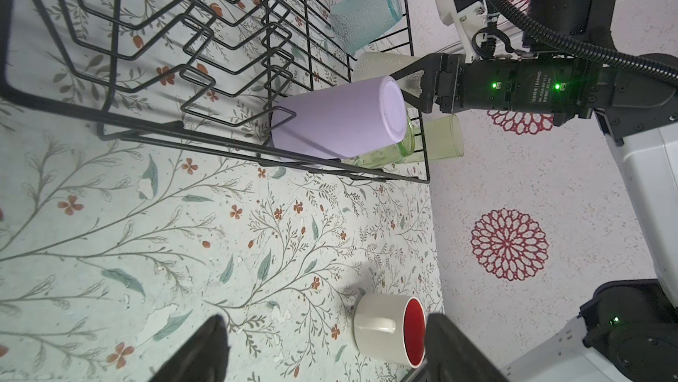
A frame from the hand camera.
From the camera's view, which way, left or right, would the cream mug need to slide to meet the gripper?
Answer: left
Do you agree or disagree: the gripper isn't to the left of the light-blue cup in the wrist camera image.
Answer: disagree
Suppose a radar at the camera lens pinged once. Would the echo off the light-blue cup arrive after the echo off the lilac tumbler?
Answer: yes
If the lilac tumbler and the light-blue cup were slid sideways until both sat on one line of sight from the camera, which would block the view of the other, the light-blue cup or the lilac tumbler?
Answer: the lilac tumbler
